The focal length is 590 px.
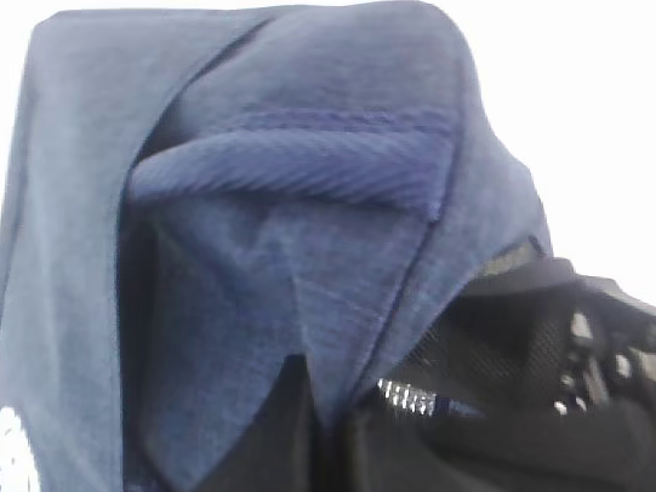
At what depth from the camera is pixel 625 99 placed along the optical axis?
515 millimetres

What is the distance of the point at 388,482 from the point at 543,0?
0.48 metres

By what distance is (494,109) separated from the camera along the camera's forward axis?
0.45 metres

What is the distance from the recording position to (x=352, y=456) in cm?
8.3

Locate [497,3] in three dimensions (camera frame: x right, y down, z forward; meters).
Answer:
(0.127, -0.182, 0.451)

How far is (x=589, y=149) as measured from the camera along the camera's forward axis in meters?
0.49

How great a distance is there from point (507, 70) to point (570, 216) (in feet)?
0.42

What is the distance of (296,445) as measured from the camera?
0.08m

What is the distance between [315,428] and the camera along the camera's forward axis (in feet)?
0.30

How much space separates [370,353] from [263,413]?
19 mm

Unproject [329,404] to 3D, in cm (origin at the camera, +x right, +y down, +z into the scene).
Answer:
(0.0, 2.5, 9.6)

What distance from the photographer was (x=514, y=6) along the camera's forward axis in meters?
0.46

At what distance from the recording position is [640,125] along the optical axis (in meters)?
0.52

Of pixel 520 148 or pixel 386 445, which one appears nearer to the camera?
pixel 386 445

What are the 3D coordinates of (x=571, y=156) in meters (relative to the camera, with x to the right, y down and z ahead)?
(0.195, -0.072, 0.485)

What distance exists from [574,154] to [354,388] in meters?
0.45

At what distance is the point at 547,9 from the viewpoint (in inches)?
18.70

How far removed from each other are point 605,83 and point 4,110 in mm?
449

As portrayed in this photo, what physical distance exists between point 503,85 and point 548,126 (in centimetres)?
5.3
